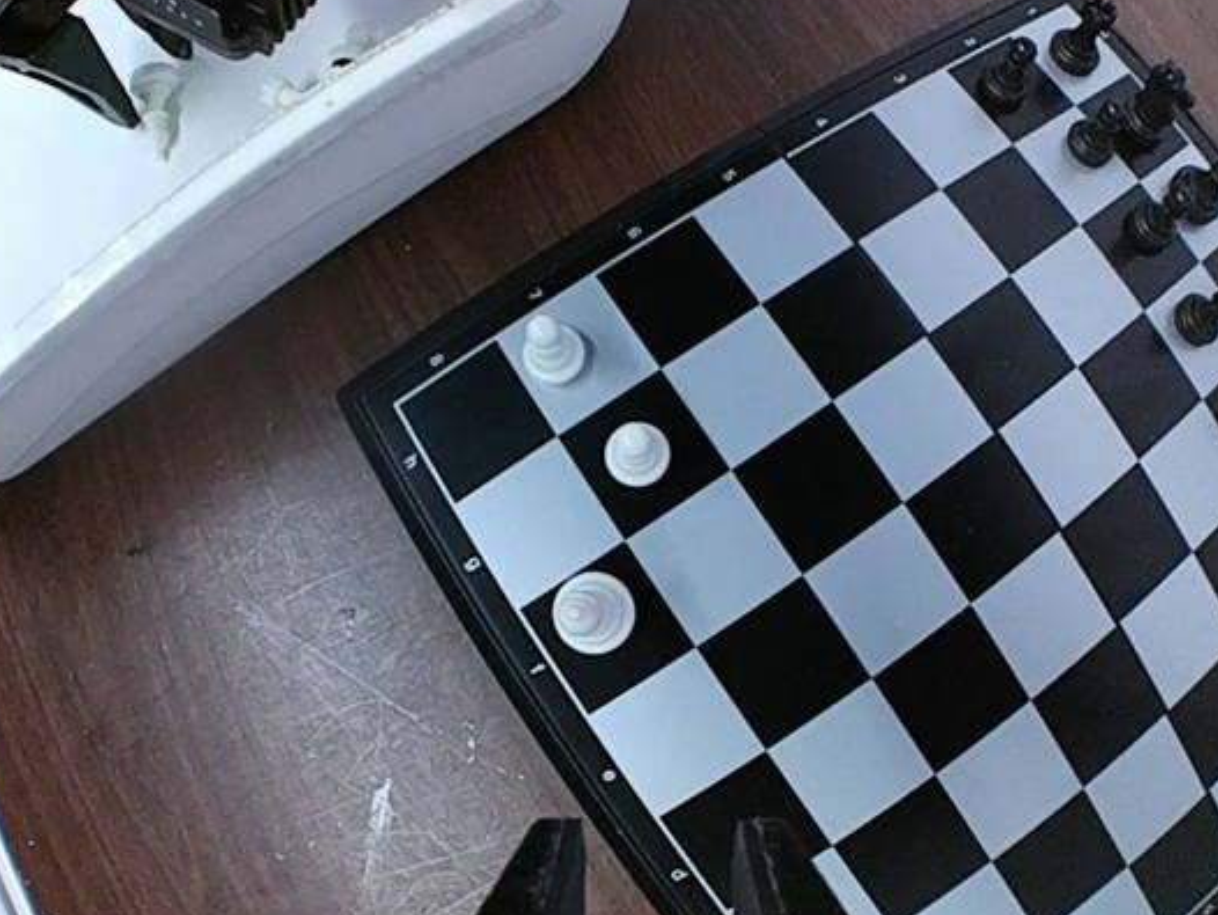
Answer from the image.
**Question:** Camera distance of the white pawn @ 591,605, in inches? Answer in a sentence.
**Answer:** Along the camera's viewing axis, the white pawn @ 591,605 is 7.3 in out.

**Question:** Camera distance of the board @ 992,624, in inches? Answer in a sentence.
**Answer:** Along the camera's viewing axis, the board @ 992,624 is 7.2 in out.

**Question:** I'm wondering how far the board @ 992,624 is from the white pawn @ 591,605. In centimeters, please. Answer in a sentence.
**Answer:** The real-world distance between the white pawn @ 591,605 and the board @ 992,624 is approximately 10.1 cm.

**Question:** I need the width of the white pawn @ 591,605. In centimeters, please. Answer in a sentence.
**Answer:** A gripper closing on the white pawn @ 591,605 needs an opening of about 1.9 cm.

